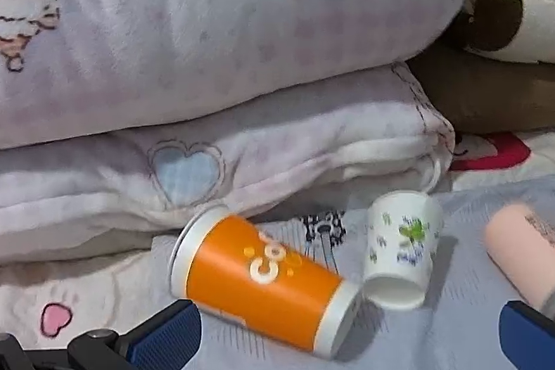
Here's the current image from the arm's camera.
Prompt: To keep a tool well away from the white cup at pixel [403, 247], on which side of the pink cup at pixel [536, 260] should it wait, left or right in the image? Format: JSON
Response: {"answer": "right"}

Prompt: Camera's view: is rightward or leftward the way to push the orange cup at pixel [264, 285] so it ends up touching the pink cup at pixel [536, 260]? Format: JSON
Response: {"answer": "rightward"}

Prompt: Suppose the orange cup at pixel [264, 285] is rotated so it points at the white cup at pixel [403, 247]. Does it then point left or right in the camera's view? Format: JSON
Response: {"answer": "right"}

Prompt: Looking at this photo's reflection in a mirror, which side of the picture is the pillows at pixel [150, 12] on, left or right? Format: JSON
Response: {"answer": "right"}

